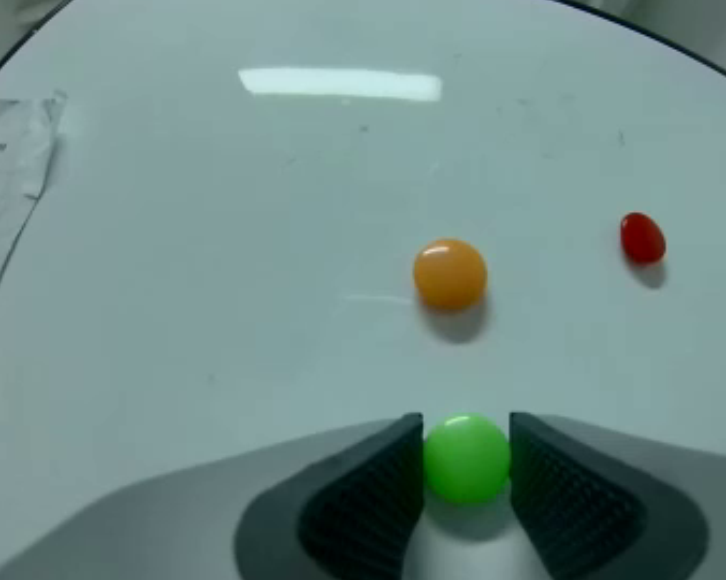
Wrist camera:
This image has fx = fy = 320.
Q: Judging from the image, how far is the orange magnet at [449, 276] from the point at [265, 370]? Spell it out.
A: Eight centimetres.
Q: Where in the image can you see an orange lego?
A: No orange lego in this image.
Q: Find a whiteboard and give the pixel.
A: [312, 196]
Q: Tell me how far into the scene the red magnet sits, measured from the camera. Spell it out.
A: Twelve centimetres.
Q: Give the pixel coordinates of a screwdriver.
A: Not in frame.
